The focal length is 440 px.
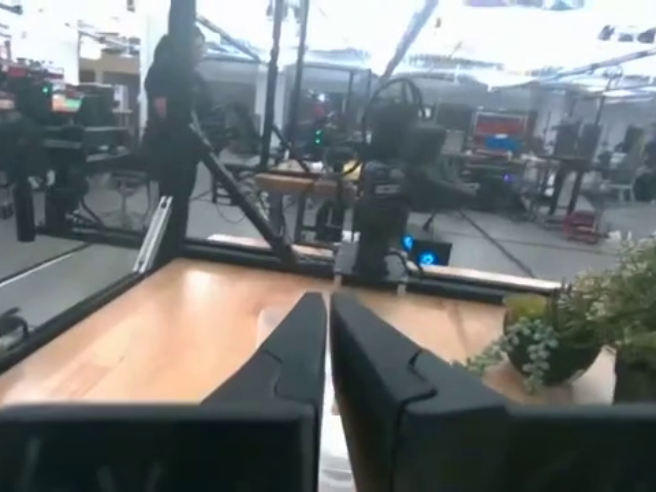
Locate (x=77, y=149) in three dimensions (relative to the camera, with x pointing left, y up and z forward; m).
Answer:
(0.445, 0.171, 0.743)

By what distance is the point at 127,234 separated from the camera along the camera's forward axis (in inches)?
32.41

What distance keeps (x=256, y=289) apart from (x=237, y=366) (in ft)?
0.76

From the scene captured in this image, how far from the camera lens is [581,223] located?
180.72 inches

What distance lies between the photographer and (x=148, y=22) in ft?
12.74

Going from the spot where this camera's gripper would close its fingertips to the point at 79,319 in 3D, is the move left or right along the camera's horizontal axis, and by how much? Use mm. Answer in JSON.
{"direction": "left", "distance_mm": 305}

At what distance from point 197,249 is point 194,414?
0.79 metres

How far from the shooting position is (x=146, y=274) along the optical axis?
0.69 metres

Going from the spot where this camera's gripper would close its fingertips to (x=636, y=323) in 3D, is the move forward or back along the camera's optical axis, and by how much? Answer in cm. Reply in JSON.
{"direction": "forward", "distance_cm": 26.5}

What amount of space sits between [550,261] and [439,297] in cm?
329.1

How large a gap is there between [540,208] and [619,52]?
1.52m

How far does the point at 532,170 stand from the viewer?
4528 mm

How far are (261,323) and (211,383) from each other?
15.3 cm

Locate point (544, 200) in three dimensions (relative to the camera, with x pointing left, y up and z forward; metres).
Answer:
(-2.116, 0.451, 4.566)

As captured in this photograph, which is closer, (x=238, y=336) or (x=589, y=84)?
(x=238, y=336)

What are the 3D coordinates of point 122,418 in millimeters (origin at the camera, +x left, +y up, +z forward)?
(16, -14, 33)

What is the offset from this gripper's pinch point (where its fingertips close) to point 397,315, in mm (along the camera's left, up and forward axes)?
(-99, -83, 554)

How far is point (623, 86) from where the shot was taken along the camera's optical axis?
14.152 feet

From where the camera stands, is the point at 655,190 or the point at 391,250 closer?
the point at 391,250

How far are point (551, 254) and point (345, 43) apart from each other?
240.5cm

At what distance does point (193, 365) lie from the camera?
455mm

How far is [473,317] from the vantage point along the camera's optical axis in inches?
27.26

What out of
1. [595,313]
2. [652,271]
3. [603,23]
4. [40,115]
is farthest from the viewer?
[603,23]

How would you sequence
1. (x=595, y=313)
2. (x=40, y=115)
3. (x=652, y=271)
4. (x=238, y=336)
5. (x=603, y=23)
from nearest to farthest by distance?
(x=652, y=271) < (x=595, y=313) < (x=238, y=336) < (x=40, y=115) < (x=603, y=23)

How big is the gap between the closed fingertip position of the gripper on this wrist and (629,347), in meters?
0.37

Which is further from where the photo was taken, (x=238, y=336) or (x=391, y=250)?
(x=391, y=250)

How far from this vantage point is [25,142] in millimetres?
626
